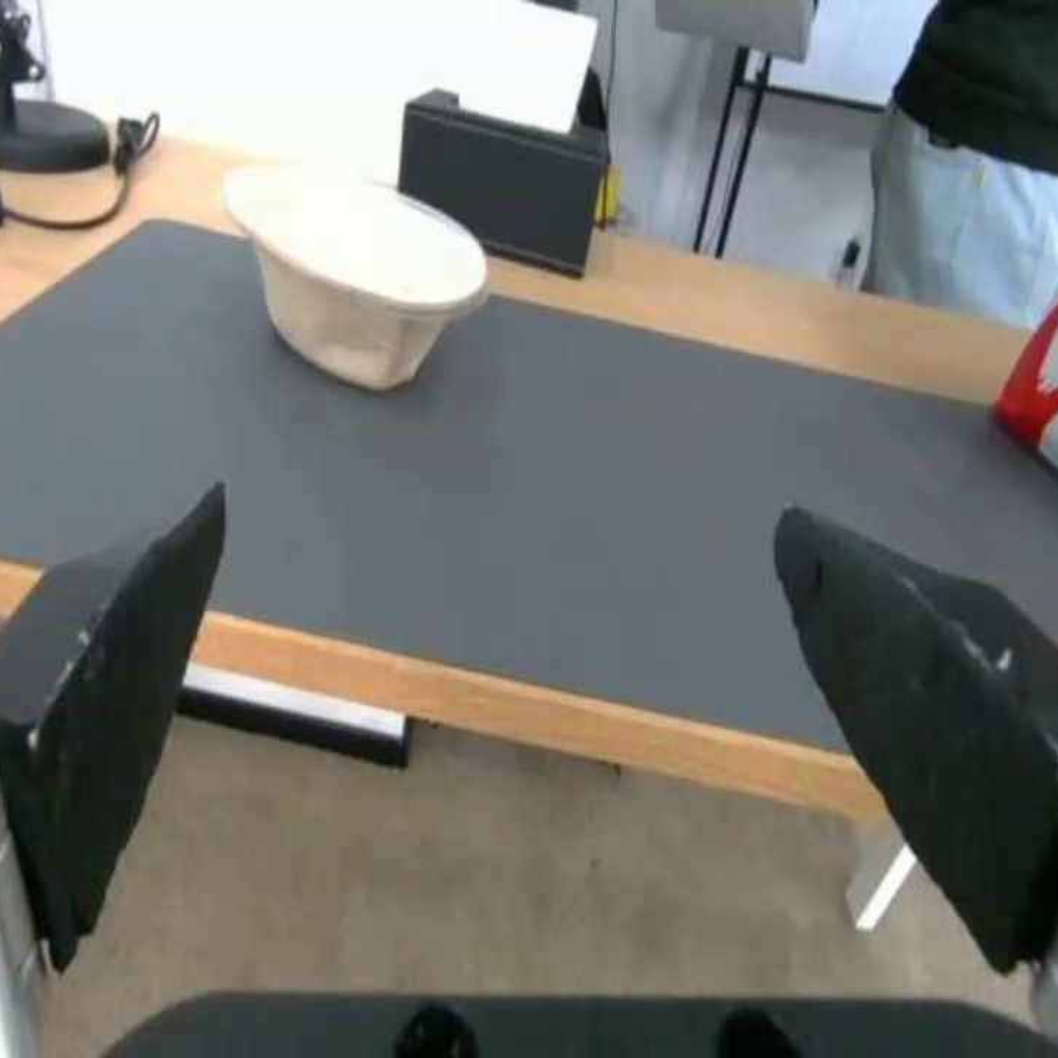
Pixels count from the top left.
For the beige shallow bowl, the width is 147mm.
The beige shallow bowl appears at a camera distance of 411mm.
